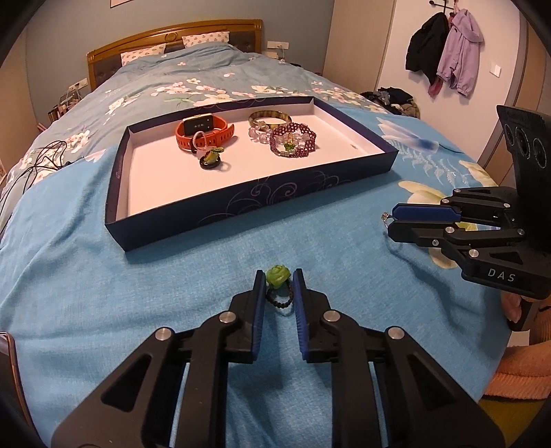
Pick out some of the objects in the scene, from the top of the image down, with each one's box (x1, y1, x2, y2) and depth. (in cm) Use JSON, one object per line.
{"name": "brown bangle", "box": [249, 110, 292, 131], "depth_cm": 25.0}
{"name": "orange smartwatch", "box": [175, 114, 235, 154], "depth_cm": 21.4}
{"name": "purple beaded bracelet", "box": [270, 122, 316, 158], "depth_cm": 24.4}

